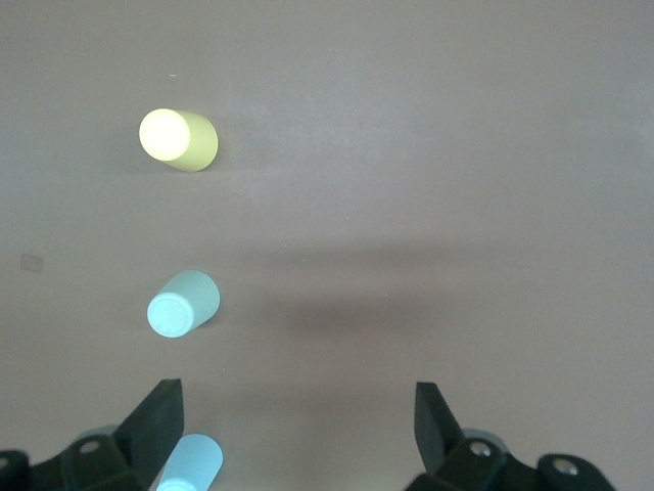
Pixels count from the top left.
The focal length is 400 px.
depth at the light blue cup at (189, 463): 53.1 centimeters
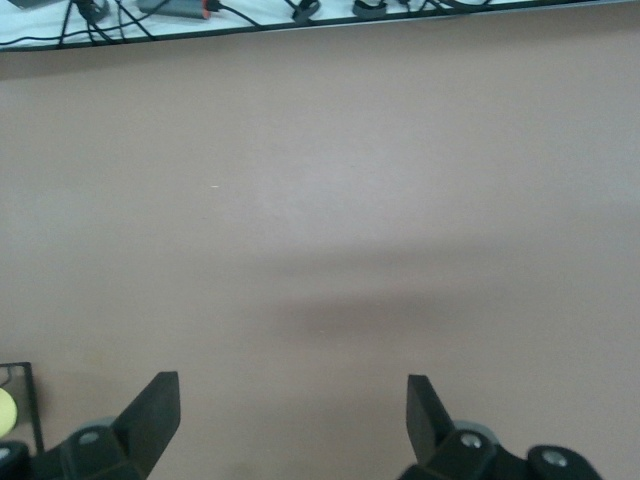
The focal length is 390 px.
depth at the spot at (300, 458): 58.3 centimeters
